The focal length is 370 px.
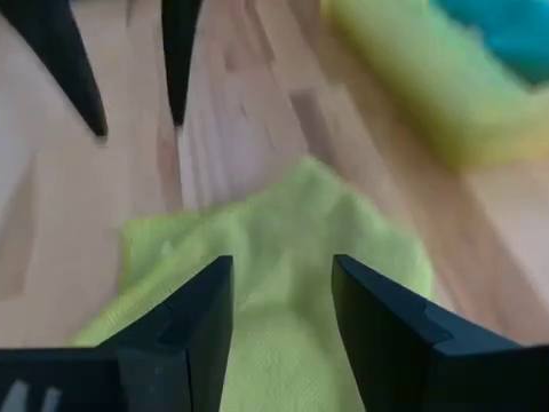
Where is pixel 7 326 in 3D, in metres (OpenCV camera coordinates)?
(-0.143, 0.065, 0.187)

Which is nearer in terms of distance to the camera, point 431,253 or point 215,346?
point 215,346

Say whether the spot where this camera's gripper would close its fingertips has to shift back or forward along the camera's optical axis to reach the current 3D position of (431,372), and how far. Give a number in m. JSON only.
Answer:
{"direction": "back", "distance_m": 0.049}

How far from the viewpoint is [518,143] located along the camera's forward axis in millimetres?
237

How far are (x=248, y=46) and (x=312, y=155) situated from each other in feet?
0.47

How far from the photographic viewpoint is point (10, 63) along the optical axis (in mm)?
333

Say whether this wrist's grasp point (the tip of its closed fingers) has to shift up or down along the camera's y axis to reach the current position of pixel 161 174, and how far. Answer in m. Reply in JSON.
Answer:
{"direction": "up", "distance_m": 0.040}

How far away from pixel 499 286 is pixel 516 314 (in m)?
0.01

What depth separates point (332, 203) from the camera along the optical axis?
228 mm

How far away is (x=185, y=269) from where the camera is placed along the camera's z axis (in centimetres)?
20.4

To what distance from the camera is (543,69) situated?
11.57 inches

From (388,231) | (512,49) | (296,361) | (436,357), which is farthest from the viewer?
(512,49)

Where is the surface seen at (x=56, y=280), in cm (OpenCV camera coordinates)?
(-12.5, 4.3, 20.2)

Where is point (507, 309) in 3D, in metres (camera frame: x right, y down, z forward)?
(0.115, 0.051, 0.191)

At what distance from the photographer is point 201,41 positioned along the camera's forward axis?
342 millimetres

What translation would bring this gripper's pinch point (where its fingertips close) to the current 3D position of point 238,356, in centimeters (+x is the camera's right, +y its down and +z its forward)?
(-2.0, 5.4, 6.9)

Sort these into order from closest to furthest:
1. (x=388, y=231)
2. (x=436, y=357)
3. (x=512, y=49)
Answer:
1. (x=436, y=357)
2. (x=388, y=231)
3. (x=512, y=49)

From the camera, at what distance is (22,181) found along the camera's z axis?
0.25 m

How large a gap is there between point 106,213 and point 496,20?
1.090 ft

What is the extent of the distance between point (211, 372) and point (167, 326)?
0.63 inches

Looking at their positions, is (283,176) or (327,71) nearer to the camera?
(283,176)

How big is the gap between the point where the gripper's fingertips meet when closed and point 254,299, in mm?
90

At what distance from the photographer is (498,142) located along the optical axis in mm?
231

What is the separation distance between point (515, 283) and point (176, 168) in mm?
208

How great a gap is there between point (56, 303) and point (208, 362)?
165 millimetres

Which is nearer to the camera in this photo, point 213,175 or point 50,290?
point 50,290

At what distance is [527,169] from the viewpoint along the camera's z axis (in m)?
0.24
